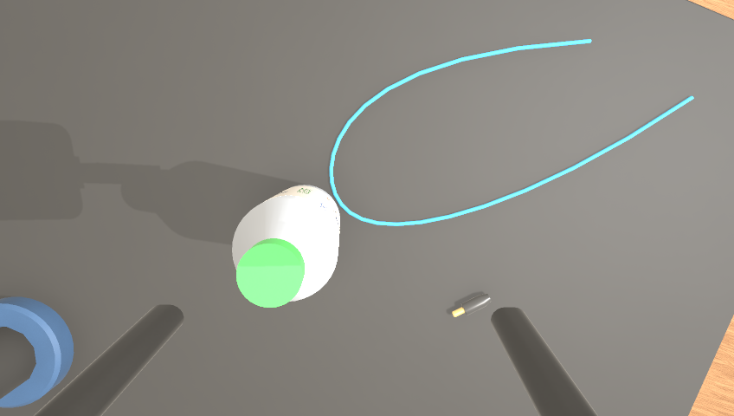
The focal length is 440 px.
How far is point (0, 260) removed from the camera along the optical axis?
36.7 cm

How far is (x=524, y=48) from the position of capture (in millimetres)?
366

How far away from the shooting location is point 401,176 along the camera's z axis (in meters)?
0.376

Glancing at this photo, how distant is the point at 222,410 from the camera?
0.392 metres

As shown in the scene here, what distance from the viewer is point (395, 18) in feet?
1.183

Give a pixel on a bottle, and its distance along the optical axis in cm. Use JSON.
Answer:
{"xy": [280, 259], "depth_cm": 19.9}

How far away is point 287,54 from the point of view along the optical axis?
1.180 ft

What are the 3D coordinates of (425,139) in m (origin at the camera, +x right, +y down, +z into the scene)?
(0.050, -0.059, 0.373)

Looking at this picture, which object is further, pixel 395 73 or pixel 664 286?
pixel 664 286

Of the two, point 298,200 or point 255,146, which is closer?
point 298,200

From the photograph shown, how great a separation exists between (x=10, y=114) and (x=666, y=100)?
551mm

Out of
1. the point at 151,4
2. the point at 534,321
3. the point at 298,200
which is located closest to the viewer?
the point at 298,200

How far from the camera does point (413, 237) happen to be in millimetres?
383

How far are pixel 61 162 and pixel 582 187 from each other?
1.459 ft

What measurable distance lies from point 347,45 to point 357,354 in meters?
0.268

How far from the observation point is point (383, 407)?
15.73 inches

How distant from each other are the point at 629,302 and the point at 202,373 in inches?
15.41

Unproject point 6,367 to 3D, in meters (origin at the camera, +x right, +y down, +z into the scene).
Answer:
(-0.270, 0.120, 0.327)
